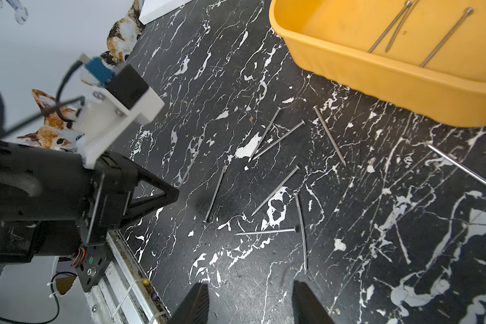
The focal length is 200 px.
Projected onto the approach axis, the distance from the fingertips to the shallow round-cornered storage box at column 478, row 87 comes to 2.7 in.
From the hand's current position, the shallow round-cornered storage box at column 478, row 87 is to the right.
